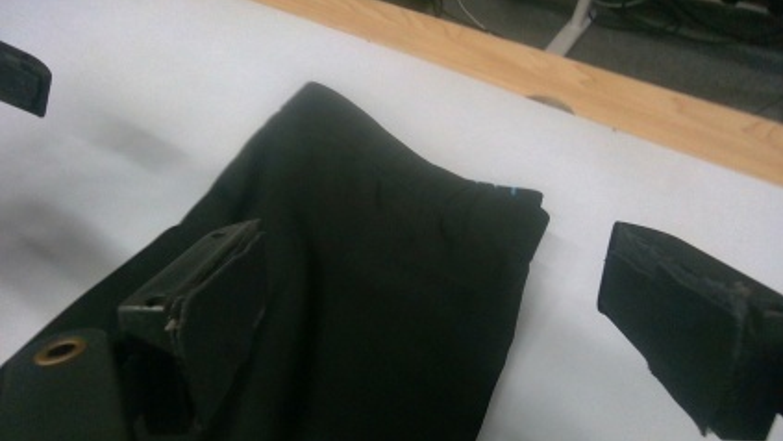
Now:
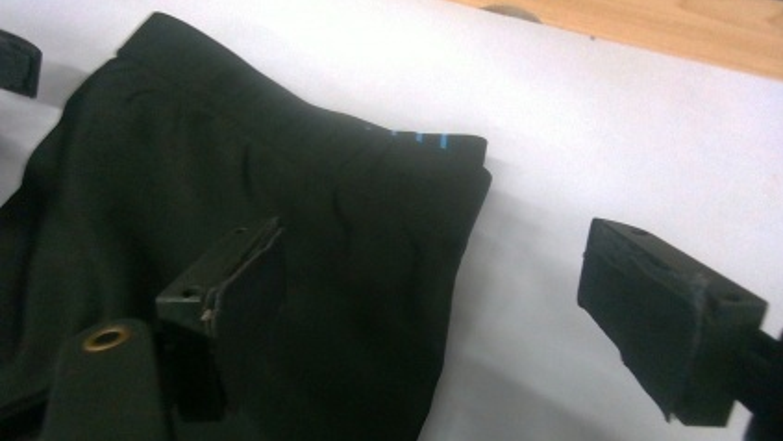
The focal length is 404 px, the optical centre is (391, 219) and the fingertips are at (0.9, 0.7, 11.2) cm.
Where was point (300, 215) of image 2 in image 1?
[417, 235]
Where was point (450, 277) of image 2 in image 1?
[520, 288]
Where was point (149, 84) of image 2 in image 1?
[309, 131]
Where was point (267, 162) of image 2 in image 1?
[394, 193]
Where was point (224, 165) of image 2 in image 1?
[365, 193]
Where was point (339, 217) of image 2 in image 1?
[443, 236]
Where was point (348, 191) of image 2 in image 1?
[450, 219]
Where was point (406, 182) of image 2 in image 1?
[490, 217]
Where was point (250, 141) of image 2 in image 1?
[382, 178]
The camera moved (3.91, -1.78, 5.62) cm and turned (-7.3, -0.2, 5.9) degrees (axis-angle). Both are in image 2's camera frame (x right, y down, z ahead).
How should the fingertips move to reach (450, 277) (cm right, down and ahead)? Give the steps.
Same point in image 1: (520, 288)
Lens distortion: small
Corrected for the turn = (520, 288) rotated by (7.3, 0.2, -5.9) degrees = (524, 223)
Disparity in x = 524 - 450 = 74 px
Pixels from centre = 524 - 391 = 133 px
Depth = (focal length * move right - pixels from centre * move ahead) / disparity = (404 * 3.91 - 133 * 5.62) / 74 = (1579.64 - 747.46) / 74 = 832.18 / 74 = 11.2 cm
Right of the camera = (x - centre x) * depth / focal length = (450 - 391) * 11.2 / 404 = 1.6 cm
Down from the camera = (y - centre y) * depth / focal length = (277 - 219) * 11.2 / 404 = 1.6 cm
From the fingertips = (right, down, depth) - fingertips = (1.6, 1.6, 11.2) - (0.9, 0.7, 11.2) = (0.7, 0.9, 0.0) cm
If I closed now, would that point be between the fingertips? yes
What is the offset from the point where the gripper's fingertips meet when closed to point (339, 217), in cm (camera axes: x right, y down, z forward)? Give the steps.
Same point in image 1: (443, 236)
Lens distortion: small
Corrected for the turn = (443, 236) rotated by (7.3, 0.2, -5.9) degrees = (443, 179)
Disparity in x = 443 - 339 = 104 px
Pixels from centre = 443 - 391 = 52 px
Depth = (focal length * move right - pixels from centre * move ahead) / disparity = (404 * 3.91 - 52 * 5.62) / 104 = (1579.64 - 292.24) / 104 = 1287.4 / 104 = 12.4 cm
Right of the camera = (x - centre x) * depth / focal length = (339 - 391) * 12.4 / 404 = -1.6 cm
Down from the camera = (y - centre y) * depth / focal length = (217 - 219) * 12.4 / 404 = -0.1 cm
From the fingertips = (right, down, depth) - fingertips = (-1.6, -0.1, 12.4) - (0.9, 0.7, 11.2) = (-2.5, -0.8, 1.2) cm
If I closed now, would that point be between the fingertips? maybe
